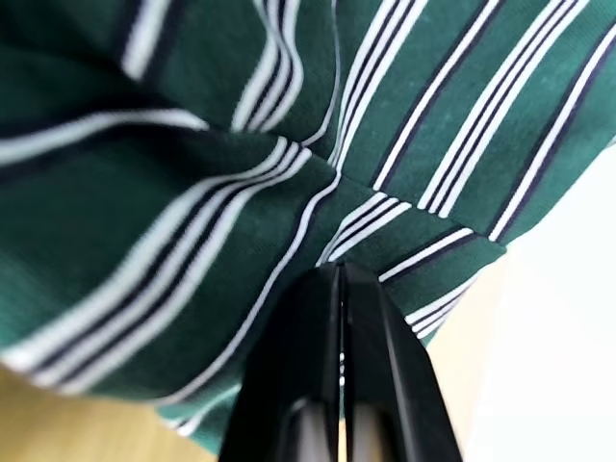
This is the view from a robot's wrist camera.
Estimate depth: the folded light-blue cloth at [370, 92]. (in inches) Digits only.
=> folded light-blue cloth not found
Give the pixel coordinates of a striped cloth.
=> [318, 192]
